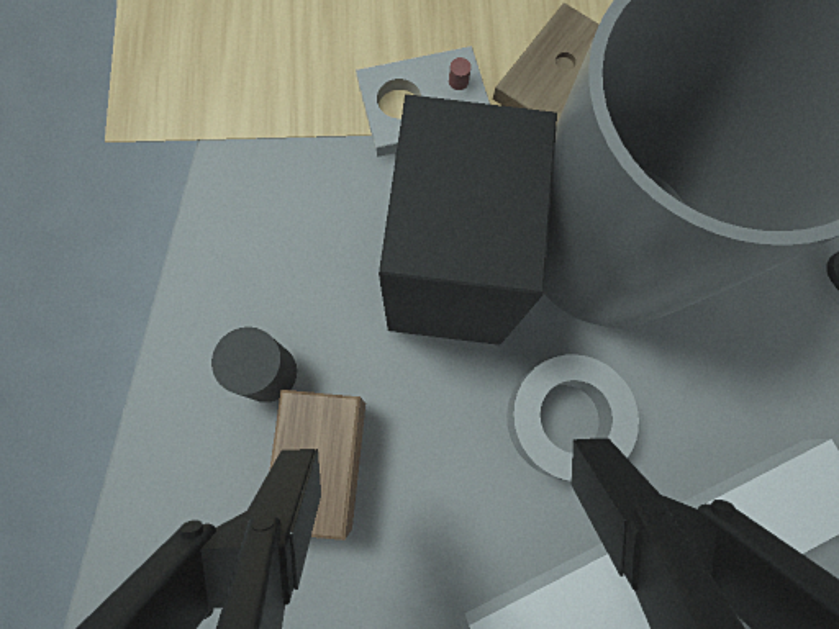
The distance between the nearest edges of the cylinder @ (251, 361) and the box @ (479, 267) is 1.8 inches.
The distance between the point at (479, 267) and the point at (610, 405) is 4.2 inches.
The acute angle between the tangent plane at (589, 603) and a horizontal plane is 0 degrees.
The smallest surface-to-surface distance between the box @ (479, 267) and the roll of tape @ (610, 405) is 0.7 inches.
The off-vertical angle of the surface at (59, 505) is 0 degrees.
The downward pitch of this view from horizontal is 77 degrees.
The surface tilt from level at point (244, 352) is 0 degrees.
